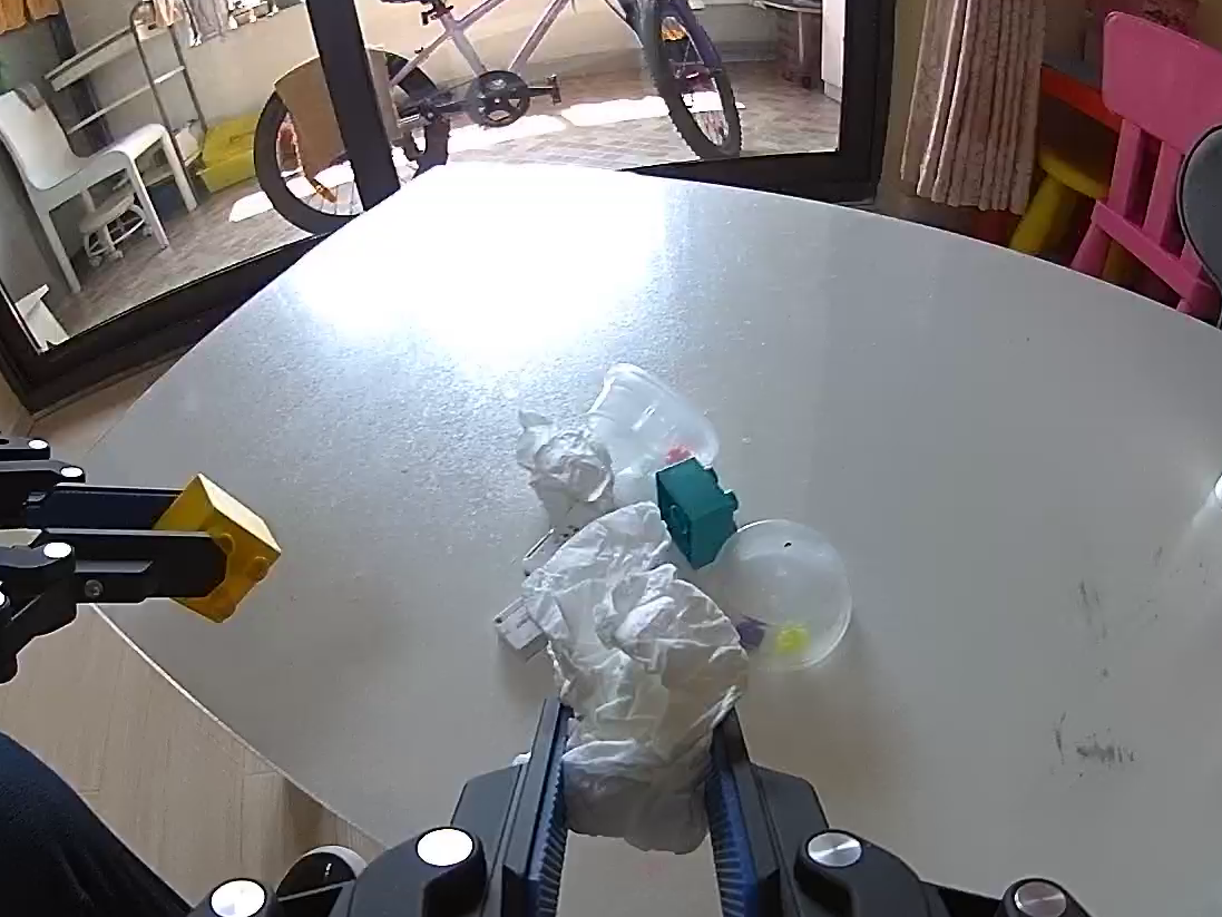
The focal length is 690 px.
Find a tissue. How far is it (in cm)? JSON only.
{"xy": [647, 662], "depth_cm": 10.4}
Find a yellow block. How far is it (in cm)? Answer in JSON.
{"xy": [202, 506], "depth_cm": 16.5}
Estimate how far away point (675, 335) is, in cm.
39.1
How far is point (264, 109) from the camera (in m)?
1.222
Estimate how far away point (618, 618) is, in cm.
10.9
